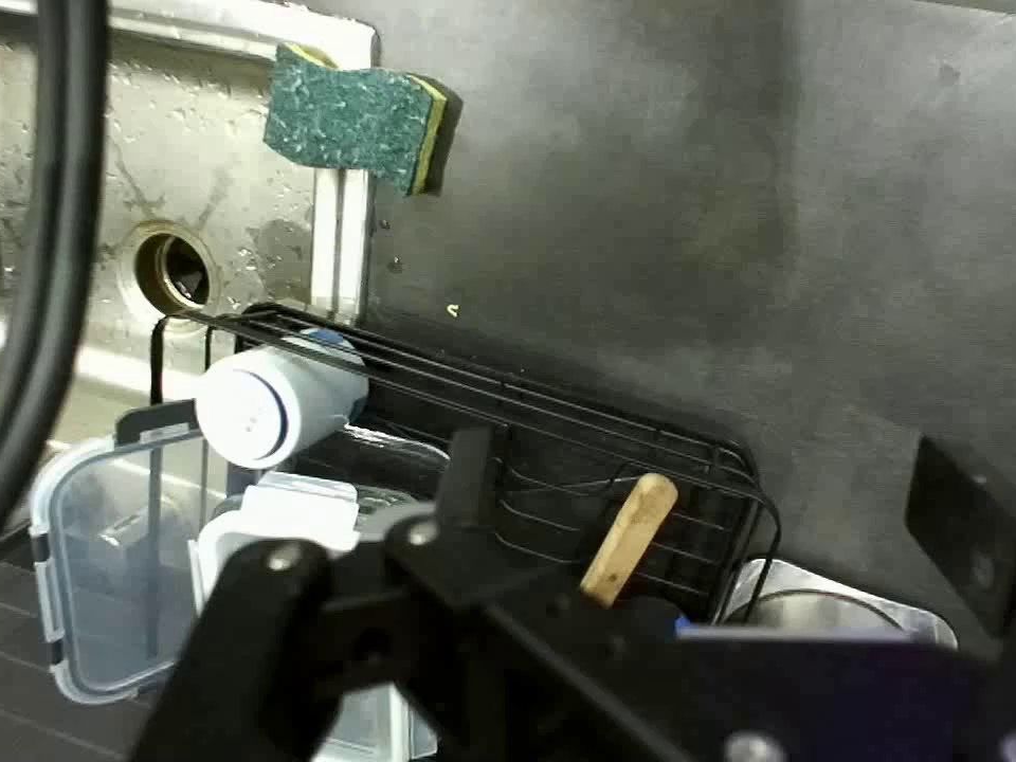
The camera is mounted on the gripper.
Do you know how wide the sponge is?

Best guess: 2.6 in.

What's the physical length of the sponge?

Roughly 4.7 in at its longest.

Work out how far the wooden handle is from the camera's viewpoint.

19.8 in, roughly.

